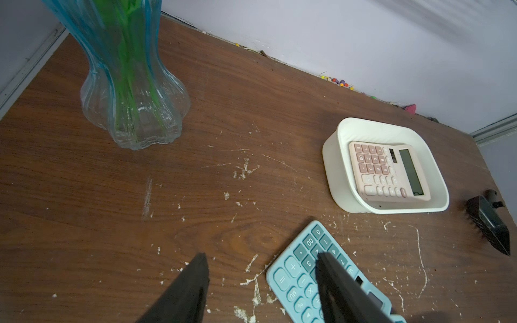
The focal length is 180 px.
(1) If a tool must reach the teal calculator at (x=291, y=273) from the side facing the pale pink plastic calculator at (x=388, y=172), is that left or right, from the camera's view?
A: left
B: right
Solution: B
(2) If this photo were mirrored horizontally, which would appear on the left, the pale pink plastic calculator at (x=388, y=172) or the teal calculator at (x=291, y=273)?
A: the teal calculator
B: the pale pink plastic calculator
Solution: B
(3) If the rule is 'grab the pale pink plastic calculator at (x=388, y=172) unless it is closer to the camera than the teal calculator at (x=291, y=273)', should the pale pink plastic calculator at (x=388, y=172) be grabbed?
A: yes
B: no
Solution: A
